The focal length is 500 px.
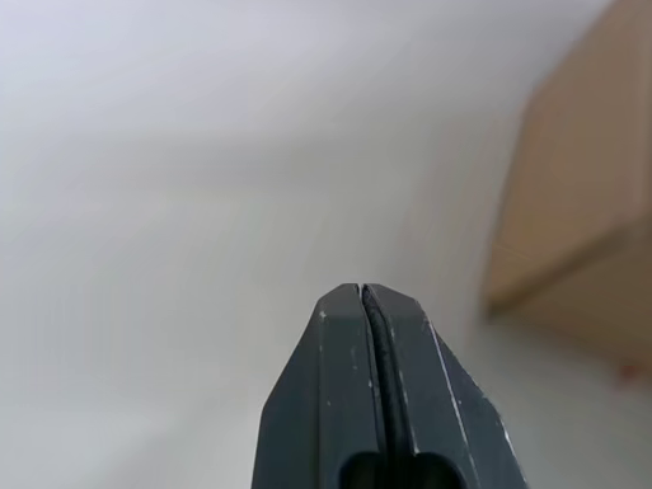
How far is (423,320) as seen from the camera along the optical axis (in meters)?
0.07

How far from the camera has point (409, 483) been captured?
57 millimetres

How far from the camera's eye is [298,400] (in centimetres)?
6.4

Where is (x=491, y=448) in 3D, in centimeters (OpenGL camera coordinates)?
(1.9, -2.4, -5.7)

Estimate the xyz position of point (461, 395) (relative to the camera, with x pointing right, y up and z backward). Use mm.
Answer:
(17, -19, -62)

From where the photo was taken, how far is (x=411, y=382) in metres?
0.06

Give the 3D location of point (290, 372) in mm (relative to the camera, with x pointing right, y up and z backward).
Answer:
(-5, -18, -70)

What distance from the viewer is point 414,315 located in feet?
0.25

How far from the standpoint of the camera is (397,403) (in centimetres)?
6.0

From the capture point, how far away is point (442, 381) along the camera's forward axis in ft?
0.21

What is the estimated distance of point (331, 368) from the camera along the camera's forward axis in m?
0.07

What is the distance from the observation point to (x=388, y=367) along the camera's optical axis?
0.214 ft
